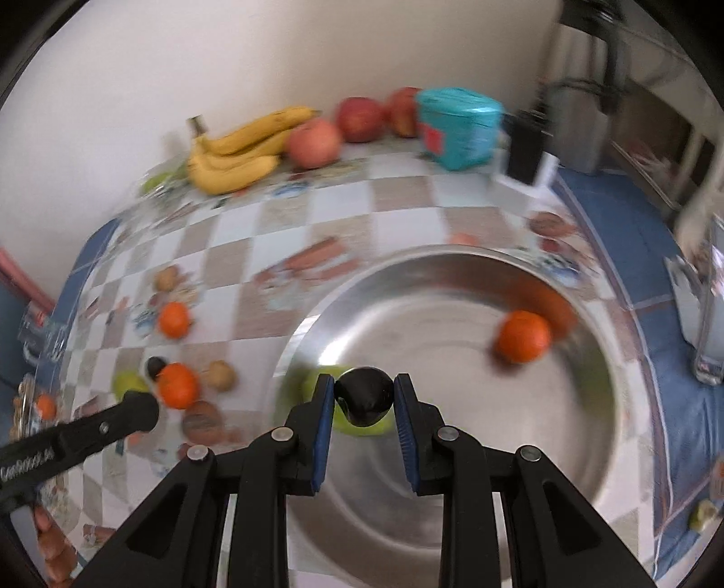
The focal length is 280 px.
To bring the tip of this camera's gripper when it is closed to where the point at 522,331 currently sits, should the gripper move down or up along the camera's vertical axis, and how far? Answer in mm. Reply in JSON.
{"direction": "up", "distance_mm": 24}

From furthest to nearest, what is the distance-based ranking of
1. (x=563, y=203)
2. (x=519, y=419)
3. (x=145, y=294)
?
(x=145, y=294)
(x=563, y=203)
(x=519, y=419)

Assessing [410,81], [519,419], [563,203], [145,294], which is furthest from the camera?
[410,81]

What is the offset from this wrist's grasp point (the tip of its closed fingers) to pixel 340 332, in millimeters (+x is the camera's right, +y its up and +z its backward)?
(-15, 22, -67)

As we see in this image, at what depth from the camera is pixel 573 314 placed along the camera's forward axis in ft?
0.490

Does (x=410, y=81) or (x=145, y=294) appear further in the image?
(x=410, y=81)

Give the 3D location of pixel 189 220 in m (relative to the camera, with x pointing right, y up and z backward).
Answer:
(-0.251, 0.133, -0.337)

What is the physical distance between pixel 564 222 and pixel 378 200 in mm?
202

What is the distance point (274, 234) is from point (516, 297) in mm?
237

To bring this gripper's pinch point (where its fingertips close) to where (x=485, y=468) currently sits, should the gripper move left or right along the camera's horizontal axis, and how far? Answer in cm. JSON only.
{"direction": "right", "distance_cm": 3.2}

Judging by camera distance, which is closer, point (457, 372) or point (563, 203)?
point (457, 372)

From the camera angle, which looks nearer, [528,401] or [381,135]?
[528,401]

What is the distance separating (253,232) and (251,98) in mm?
281

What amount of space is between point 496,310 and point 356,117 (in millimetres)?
306

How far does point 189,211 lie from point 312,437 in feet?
1.377

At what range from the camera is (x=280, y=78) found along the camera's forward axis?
1.033 ft

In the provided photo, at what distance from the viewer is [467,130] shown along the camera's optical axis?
0.230 meters

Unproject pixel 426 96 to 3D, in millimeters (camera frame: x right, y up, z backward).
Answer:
(73, 235, -231)

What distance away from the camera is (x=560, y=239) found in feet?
0.694

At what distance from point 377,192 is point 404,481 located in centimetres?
26.8

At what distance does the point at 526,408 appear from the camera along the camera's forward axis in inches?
6.10

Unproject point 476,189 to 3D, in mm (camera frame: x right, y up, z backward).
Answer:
(125, 132, -261)

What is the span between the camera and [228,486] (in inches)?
2.47

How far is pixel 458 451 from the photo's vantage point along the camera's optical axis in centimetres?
6.9

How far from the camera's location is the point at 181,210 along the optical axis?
36.8 centimetres

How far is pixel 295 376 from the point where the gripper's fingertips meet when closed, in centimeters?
6.4

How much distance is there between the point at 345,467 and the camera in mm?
160
